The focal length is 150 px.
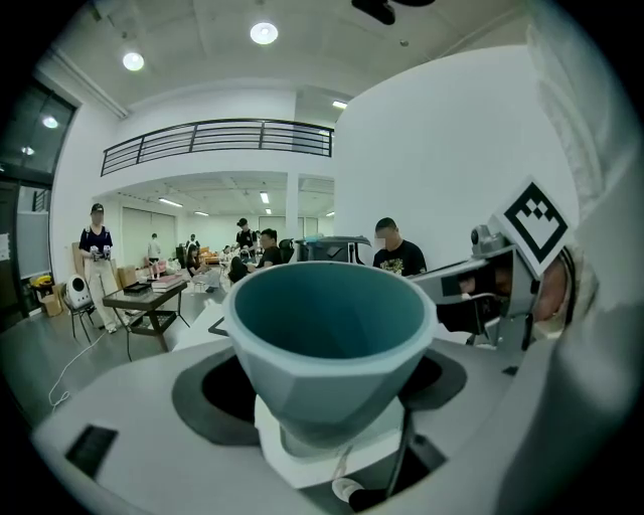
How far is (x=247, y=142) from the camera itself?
2514 millimetres

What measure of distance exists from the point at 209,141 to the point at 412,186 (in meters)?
3.841

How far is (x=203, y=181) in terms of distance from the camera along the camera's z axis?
2783mm

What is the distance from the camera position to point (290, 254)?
6.494 feet

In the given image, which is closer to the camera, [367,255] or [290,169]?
[367,255]

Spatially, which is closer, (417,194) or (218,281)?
(417,194)

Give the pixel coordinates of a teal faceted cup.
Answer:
(331, 331)

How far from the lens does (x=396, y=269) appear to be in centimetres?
117.0

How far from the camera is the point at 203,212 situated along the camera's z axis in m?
4.526

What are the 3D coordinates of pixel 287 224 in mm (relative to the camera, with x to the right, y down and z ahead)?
(-697, -660, 2864)

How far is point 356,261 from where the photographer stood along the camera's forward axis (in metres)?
1.547

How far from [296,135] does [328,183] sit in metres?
1.331

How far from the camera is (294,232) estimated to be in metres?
2.937

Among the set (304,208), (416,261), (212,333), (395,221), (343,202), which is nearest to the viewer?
(212,333)

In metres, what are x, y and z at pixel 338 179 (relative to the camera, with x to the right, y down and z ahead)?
(0.299, -1.548, 2.758)

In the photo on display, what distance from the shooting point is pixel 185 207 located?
4.249m

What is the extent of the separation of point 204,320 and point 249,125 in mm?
3857

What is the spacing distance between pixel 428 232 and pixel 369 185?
1.087 m
